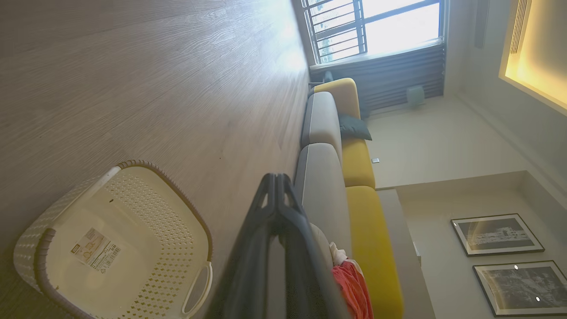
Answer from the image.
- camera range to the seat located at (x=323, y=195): 142.5 centimetres
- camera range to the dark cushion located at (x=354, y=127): 278.9 centimetres
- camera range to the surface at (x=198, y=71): 81.2 centimetres
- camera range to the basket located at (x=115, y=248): 43.2 centimetres
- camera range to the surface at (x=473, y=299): 184.5 centimetres
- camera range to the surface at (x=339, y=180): 164.5 centimetres
